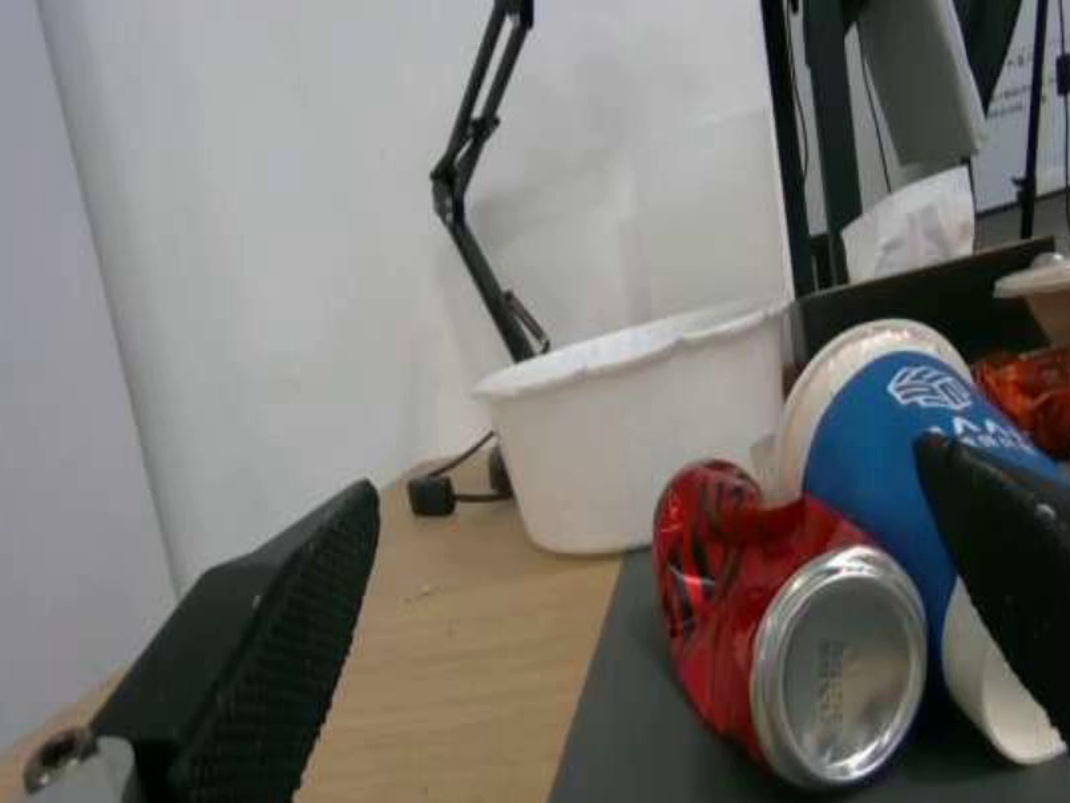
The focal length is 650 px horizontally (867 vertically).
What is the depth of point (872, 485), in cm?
21.4
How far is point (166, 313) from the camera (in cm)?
88.8
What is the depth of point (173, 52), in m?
0.83
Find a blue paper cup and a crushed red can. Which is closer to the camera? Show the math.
Blue paper cup: pixel (891, 383), depth ≈ 23.1 cm
Crushed red can: pixel (794, 618), depth ≈ 17.3 cm
Comparison: 17.3 < 23.1
Closer to the camera: crushed red can
